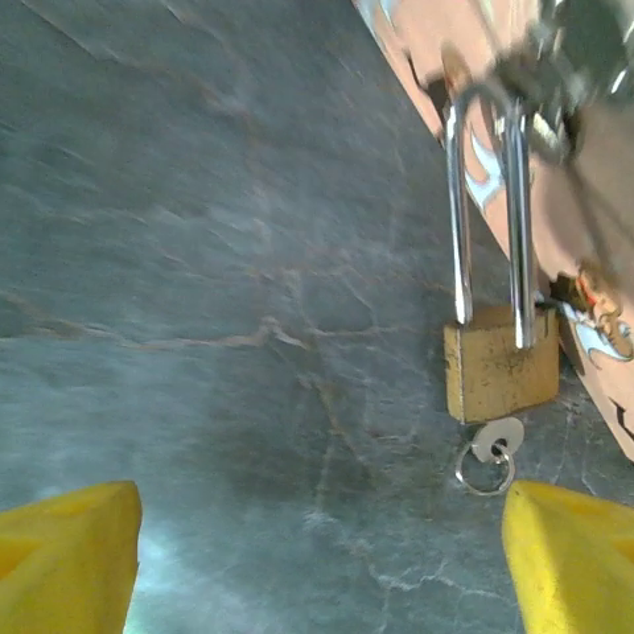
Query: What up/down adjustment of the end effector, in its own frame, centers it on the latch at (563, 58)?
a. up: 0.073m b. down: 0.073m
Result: a.
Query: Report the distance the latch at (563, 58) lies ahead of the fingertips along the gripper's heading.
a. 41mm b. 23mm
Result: b.
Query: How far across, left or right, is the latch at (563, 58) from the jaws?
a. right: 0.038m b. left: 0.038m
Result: a.
